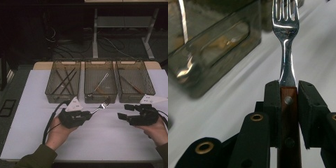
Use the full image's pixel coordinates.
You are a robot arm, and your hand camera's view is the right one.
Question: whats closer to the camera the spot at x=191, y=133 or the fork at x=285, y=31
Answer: the fork at x=285, y=31

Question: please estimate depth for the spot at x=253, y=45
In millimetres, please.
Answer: 253 mm

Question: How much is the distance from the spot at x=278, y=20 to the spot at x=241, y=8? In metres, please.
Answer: 0.089 m

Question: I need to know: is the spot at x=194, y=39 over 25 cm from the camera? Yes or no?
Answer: no

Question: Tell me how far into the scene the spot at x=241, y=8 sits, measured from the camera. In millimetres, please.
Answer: 194 mm

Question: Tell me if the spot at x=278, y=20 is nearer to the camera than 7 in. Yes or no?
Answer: yes

